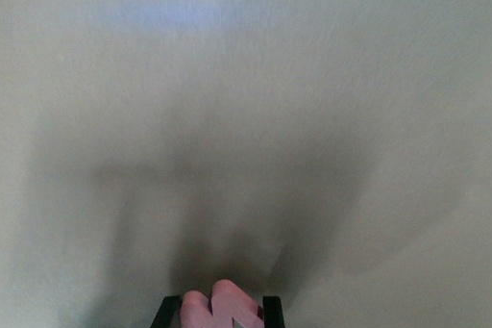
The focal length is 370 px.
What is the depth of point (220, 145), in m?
0.140
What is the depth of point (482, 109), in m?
0.140
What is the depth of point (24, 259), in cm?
15.2
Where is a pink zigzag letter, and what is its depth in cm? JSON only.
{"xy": [232, 304], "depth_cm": 14.4}
